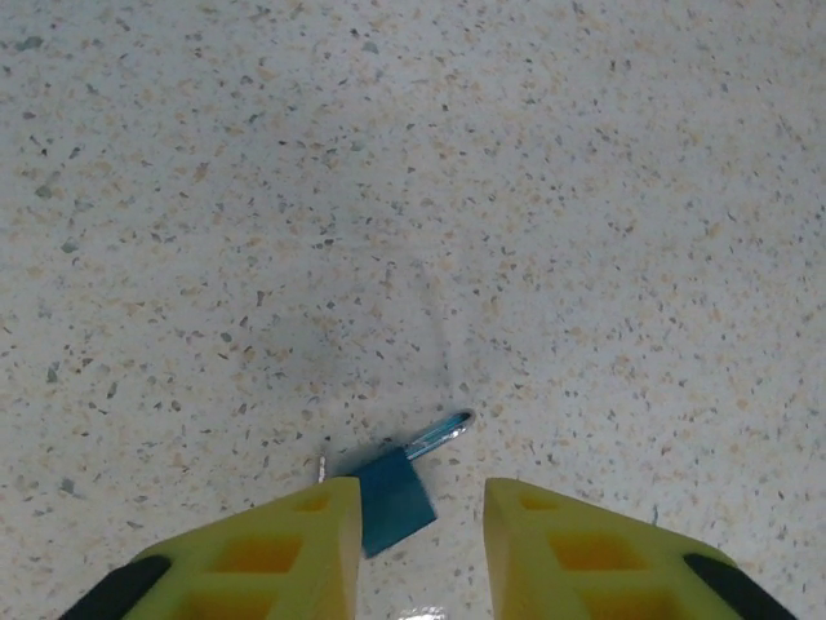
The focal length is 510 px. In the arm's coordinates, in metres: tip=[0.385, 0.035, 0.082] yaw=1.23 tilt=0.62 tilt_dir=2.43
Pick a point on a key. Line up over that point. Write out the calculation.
Key: pixel (395, 497)
Spot straight below the gripper: (366, 449)
Offset right in the image ≈ 0.007 m
Offset up in the image ≈ -0.013 m
Image right, in the arm's axes = (cos(yaw), sin(yaw)) = (cos(1.23), sin(1.23)) = (0.334, 0.942)
Image up, in the arm's axes = (-sin(yaw), cos(yaw)) = (-0.942, 0.334)
Move = offset right × image right + offset up × image up = 0.007 × (0.334, 0.942) + (-0.013) × (-0.942, 0.334) = (0.015, 0.002) m
Target = tip + move = (0.385, 0.035) + (0.015, 0.002) = (0.400, 0.037) m
Length of the move = √(0.015² + 0.002²) = 0.015 m
Lined up to begin with (within 0.02 m)? 0.015 < 0.02, so yes
